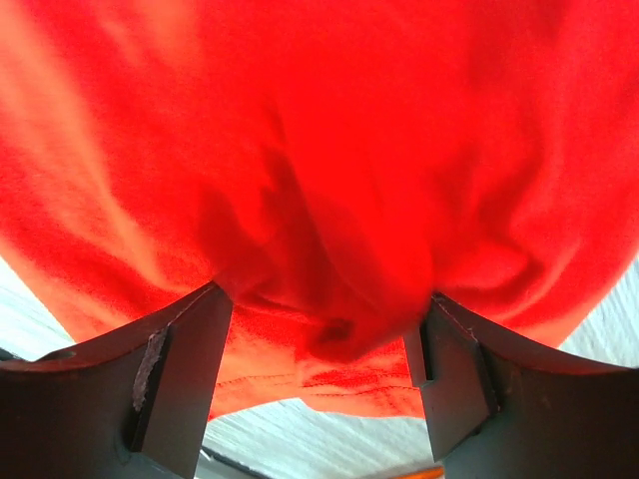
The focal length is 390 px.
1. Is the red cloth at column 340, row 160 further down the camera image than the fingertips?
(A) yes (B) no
(B) no
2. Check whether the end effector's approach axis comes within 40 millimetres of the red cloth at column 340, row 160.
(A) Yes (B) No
(B) No
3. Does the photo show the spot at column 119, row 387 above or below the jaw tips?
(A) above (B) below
(B) below
